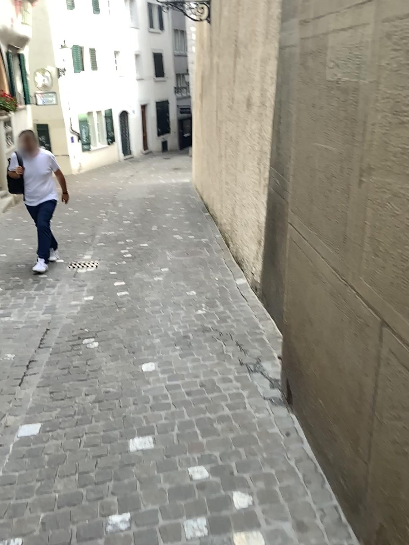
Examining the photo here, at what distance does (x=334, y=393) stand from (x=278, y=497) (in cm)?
47

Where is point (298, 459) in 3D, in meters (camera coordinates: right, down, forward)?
(0.41, 0.81, 2.36)

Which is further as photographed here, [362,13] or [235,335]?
[235,335]

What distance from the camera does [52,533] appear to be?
2058 mm

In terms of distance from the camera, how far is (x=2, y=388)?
3.27m

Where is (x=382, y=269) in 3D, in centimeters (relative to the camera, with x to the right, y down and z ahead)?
(52, -1, 158)

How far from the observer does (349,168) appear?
1.80 m

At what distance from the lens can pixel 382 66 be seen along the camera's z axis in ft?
4.91

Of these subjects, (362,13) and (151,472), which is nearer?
(362,13)

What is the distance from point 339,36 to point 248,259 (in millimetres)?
3123

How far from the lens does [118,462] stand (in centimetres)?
246

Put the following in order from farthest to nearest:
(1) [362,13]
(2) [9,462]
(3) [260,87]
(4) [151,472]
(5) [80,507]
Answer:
1. (3) [260,87]
2. (2) [9,462]
3. (4) [151,472]
4. (5) [80,507]
5. (1) [362,13]

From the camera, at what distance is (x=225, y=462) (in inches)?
94.1

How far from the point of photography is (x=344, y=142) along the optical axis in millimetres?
1826

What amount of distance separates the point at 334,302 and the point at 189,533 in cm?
100

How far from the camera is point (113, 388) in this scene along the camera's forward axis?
3.16 m

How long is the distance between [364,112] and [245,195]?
127 inches

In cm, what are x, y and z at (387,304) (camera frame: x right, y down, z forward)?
(53, 9, 156)

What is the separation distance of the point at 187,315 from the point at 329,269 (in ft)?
7.59

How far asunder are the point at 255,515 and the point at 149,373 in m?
1.39

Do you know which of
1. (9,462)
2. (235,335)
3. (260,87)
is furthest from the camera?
(260,87)

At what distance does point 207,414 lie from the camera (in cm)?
279
